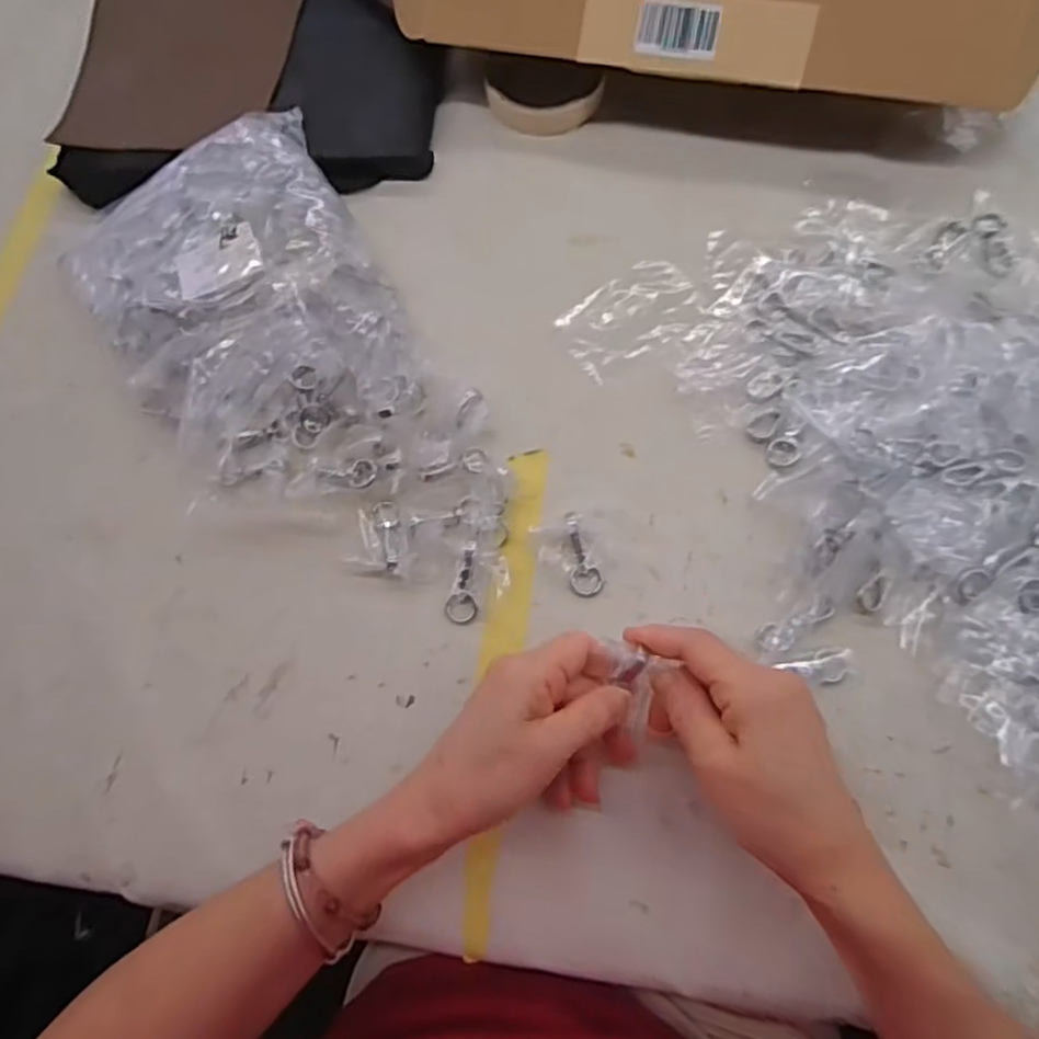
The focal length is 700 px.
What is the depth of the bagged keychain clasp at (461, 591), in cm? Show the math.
Edge pixels: (464, 547), (464, 626)
Actual size ≈ 4.3 cm
Apparent size = 626 - 547 = 79 px
Distance = focal length · actual size / apparent size = 700 · 4.3 / 79 = 38.1 cm
